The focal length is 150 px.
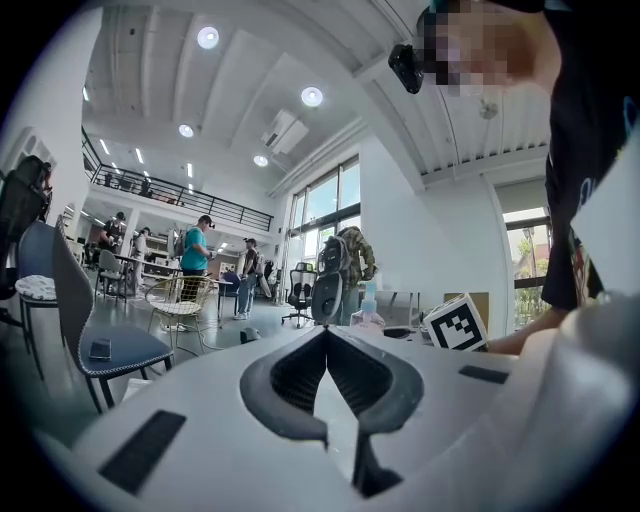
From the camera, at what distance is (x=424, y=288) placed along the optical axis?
6.254 ft

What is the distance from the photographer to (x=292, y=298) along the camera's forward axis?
8.346ft

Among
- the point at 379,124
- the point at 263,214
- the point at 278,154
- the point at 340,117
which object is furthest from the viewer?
the point at 263,214

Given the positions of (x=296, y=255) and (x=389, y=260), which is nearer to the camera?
(x=389, y=260)

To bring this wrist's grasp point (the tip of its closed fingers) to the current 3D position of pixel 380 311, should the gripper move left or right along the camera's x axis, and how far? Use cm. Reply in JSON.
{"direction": "right", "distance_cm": 87.9}

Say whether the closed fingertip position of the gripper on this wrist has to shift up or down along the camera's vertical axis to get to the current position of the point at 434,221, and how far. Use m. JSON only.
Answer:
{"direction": "up", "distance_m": 0.503}

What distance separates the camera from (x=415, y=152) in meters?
1.68

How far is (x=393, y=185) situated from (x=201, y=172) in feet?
21.02

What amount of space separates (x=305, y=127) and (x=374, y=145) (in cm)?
208.7

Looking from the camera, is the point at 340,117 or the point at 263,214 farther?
the point at 263,214

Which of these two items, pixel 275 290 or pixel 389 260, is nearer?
pixel 389 260

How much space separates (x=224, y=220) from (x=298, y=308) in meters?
4.42

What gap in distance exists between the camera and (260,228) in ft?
19.37

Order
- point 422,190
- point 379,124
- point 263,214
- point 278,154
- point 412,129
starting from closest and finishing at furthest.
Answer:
point 379,124, point 412,129, point 422,190, point 278,154, point 263,214

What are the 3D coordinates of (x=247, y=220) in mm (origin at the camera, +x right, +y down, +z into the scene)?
(-3005, -1230, 5558)

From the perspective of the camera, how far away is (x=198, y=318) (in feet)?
6.01

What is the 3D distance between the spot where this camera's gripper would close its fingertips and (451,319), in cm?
15.4

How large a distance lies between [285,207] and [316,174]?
5.714 ft

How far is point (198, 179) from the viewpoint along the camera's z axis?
14.298 feet

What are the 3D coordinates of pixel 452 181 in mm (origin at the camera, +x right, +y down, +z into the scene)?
(1965, -1069, 1763)

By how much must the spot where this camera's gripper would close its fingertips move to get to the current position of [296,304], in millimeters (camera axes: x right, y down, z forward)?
(-469, 859, 2380)

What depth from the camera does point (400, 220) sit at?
235.1 cm

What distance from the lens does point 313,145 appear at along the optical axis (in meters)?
4.42

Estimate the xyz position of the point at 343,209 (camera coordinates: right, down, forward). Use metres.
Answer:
(0.497, -1.041, 3.644)

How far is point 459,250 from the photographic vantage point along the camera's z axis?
164.1 cm

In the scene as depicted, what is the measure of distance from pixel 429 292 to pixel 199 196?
7.05 meters

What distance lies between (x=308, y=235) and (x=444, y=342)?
4662 millimetres
